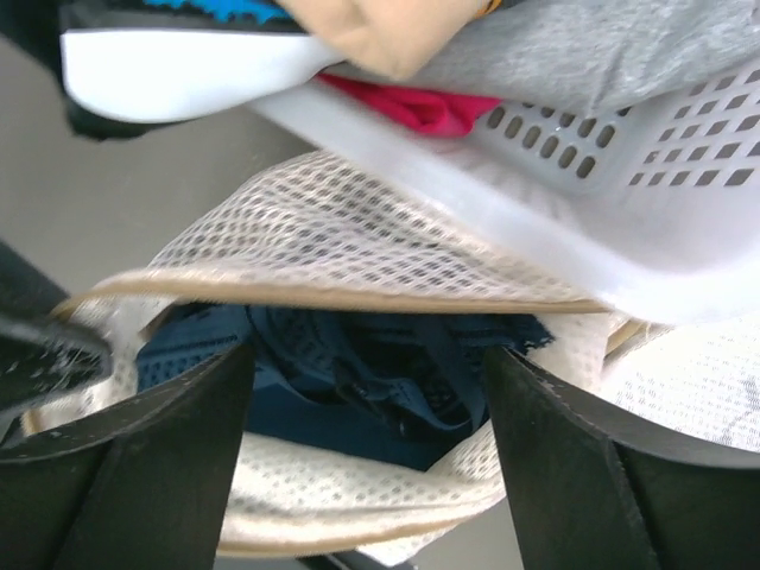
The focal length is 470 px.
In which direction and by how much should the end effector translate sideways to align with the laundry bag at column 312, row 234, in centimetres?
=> About 1.5 cm to the left.
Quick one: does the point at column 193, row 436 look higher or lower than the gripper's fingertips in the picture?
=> The point at column 193, row 436 is lower in the picture.
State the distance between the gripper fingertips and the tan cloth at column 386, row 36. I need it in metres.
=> Something like 0.090 m.
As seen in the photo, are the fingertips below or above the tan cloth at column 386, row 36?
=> In the photo, the fingertips are below the tan cloth at column 386, row 36.
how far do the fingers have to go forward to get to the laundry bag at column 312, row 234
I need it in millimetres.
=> Around 17 mm to go.
